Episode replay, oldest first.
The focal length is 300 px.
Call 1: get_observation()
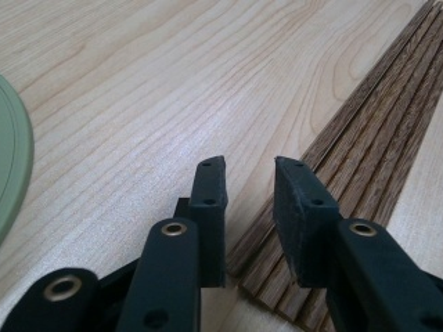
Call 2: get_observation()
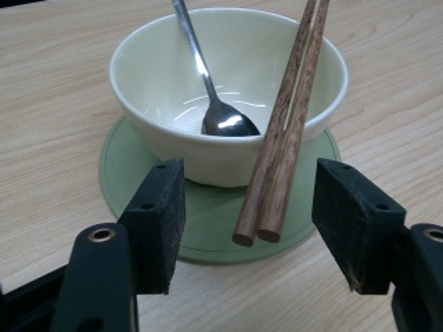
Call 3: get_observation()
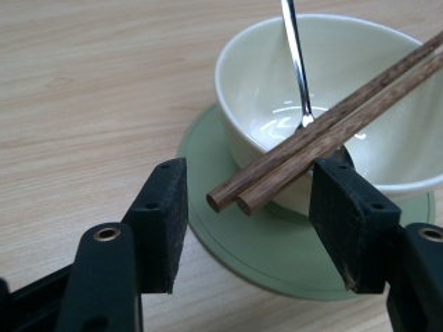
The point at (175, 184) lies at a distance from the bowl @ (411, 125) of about 14.7 cm.
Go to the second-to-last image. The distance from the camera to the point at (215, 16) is 19.5 cm.
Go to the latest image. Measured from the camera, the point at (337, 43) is 18.1 cm away.
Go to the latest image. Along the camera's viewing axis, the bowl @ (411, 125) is 16.7 cm out.
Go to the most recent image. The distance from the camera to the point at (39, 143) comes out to 20.2 cm.
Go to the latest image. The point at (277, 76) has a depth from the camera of 19.0 cm.
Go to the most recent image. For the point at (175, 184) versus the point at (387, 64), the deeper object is the point at (387, 64).
